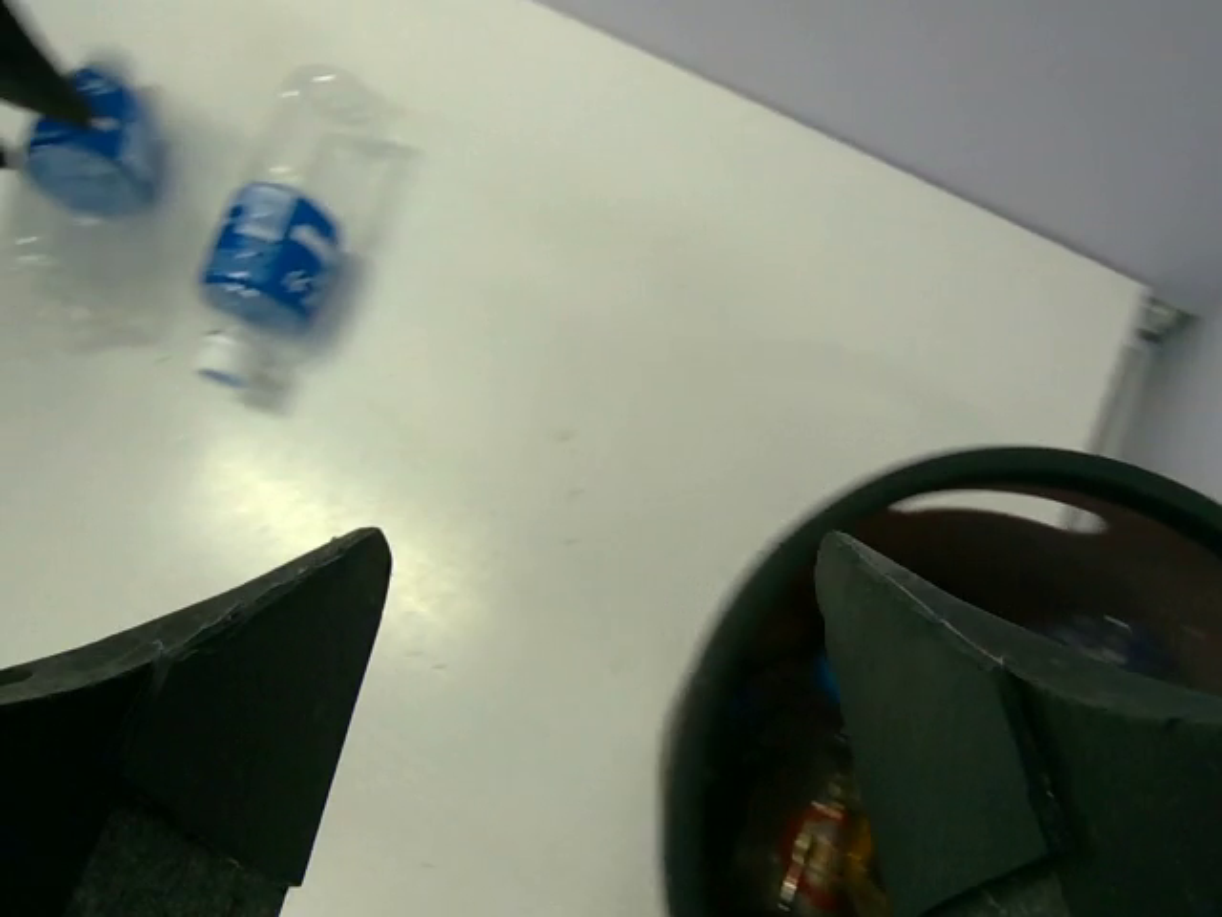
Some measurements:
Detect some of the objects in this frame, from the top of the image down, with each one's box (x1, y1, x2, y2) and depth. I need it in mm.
- clear plastic water bottle: [2, 52, 166, 346]; 493 mm
- clear plastic water bottle: [197, 67, 390, 388]; 429 mm

